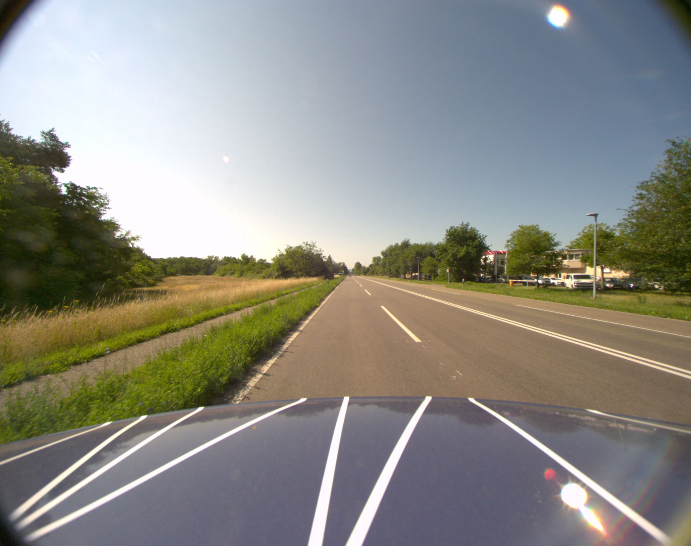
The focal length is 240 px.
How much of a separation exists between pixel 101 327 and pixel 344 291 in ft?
58.3

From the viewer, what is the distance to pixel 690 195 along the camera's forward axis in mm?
14159

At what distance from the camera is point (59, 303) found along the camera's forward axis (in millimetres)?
14111

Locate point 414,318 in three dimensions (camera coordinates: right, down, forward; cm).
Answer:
(244, 153, 872)

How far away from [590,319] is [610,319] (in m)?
0.60

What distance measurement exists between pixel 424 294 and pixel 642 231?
13.9 m

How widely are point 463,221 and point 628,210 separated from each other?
2526 centimetres

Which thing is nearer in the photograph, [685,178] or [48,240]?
[685,178]

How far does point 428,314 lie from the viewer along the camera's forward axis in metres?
9.46

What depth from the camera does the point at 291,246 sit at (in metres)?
67.6

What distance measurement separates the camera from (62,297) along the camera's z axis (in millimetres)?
14335

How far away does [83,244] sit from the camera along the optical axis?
797 inches

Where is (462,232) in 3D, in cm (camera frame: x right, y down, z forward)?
(1974, -738, 4154)

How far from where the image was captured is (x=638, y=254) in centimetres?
1518

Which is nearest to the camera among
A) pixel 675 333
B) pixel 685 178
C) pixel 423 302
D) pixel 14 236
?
pixel 675 333

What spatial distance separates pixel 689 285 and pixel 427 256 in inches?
1760

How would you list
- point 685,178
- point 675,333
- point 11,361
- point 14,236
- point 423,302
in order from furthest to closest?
point 14,236 → point 685,178 → point 423,302 → point 675,333 → point 11,361

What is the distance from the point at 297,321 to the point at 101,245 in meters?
24.4

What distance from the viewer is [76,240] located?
19.6 m

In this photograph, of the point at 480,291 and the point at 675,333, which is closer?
the point at 675,333

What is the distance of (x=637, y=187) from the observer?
1557 centimetres

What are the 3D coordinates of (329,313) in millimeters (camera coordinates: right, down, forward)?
(-762, 1634, 10419)
